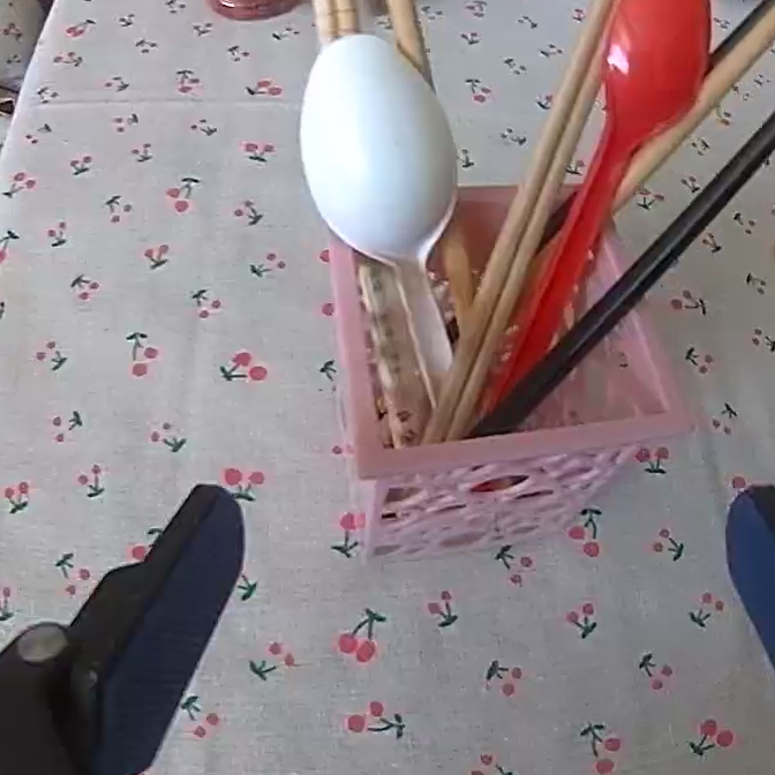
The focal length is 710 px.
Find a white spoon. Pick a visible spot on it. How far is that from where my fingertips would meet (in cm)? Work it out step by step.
Where the fingertips would meet: at (480, 494), depth ≈ 13.1 cm
White spoon: at (375, 127), depth ≈ 15.0 cm
Forward = object depth - fingertip depth = 15.0 - 13.1 = 1.9 cm
Right of the fingertips ≈ -2.3 cm
Down from the fingertips ≈ -7.4 cm
Straight-line distance = sqrt(forward^2 + right^2 + down^2) = sqrt(1.9^2 + (-2.3)^2 + (-7.4)^2) = 8.0 cm
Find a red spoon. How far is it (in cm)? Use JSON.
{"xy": [657, 49], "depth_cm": 15.0}
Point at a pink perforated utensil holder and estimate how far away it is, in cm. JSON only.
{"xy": [439, 497], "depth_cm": 17.5}
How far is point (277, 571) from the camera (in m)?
0.213
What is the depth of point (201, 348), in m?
0.252
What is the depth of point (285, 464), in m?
0.235
